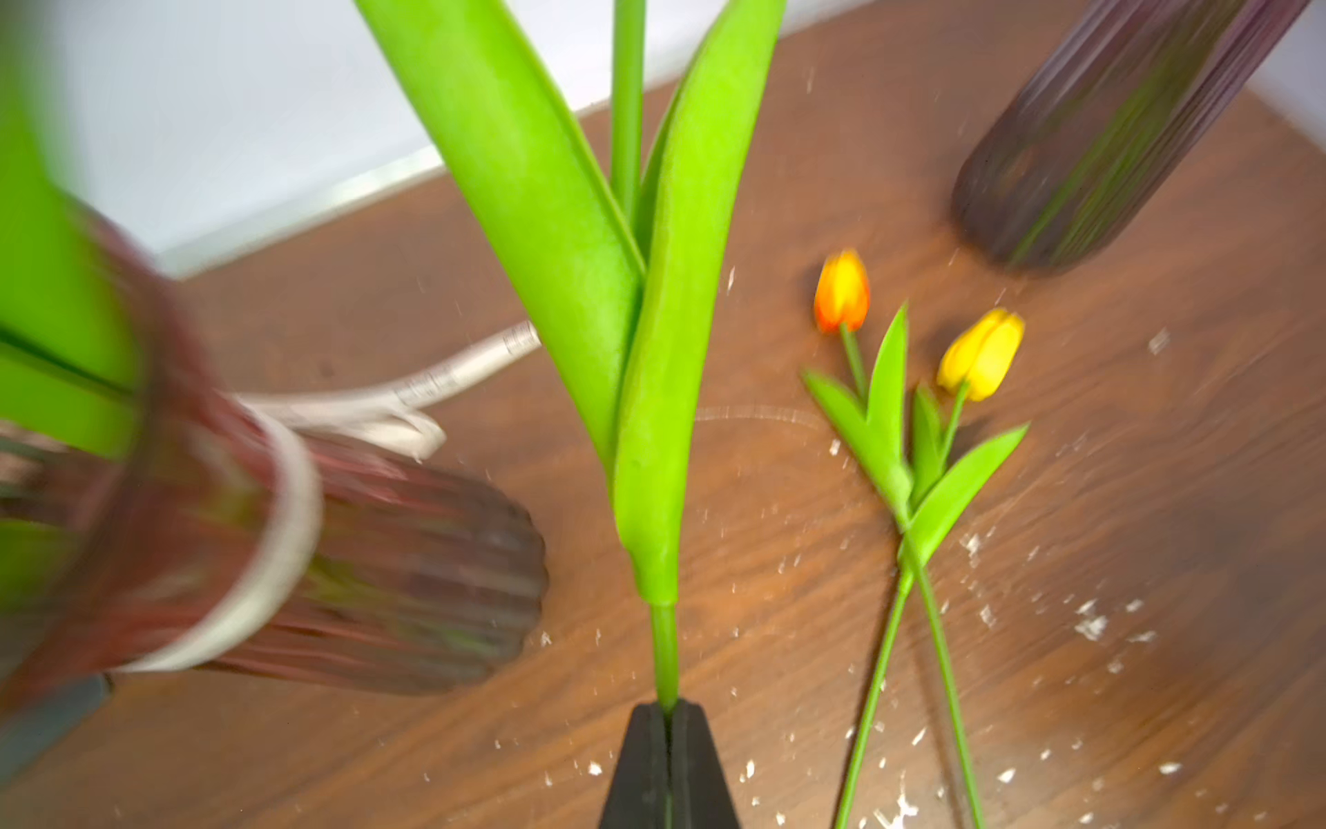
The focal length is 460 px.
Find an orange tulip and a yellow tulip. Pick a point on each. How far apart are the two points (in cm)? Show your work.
Orange tulip: at (844, 289), depth ≈ 30.7 cm
Yellow tulip: at (978, 358), depth ≈ 28.2 cm
Gap in the image plane ≈ 8.5 cm
Depth gap = 30.7 - 28.2 = 2.5 cm
Straight-line distance = sqrt(gap in the image plane^2 + depth gap^2) = sqrt(8.5^2 + 2.5^2) = 8.9 cm
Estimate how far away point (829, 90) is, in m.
0.416
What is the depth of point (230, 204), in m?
0.367
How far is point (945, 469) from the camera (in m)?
0.291
